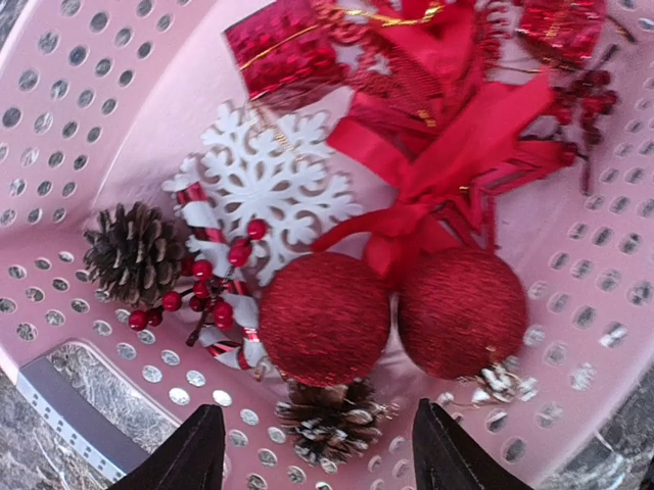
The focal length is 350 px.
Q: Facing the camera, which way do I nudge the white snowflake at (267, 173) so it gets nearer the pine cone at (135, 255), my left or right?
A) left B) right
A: B
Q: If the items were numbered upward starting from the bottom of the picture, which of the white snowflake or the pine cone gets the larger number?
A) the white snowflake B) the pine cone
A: A
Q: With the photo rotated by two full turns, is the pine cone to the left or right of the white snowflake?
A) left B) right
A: A
